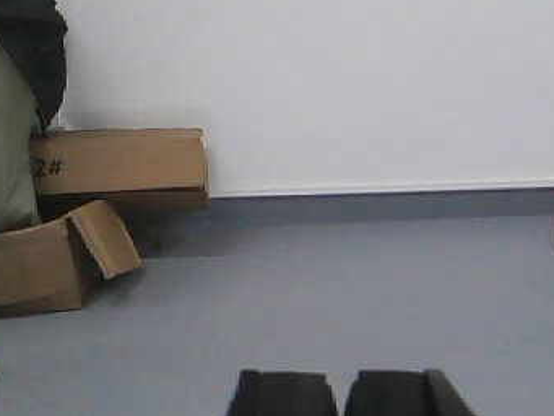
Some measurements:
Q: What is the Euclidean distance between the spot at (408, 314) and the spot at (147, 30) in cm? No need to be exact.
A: It's about 114 centimetres.
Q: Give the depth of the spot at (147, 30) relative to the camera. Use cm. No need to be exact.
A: About 243 centimetres.
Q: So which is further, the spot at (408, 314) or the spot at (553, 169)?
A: It's the spot at (553, 169).
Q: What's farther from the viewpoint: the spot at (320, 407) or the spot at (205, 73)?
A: It would be the spot at (205, 73).
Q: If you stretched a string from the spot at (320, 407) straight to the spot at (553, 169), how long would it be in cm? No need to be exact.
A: Best guess: 265 centimetres.
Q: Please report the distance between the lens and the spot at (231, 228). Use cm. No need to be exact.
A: I'd say 262 centimetres.
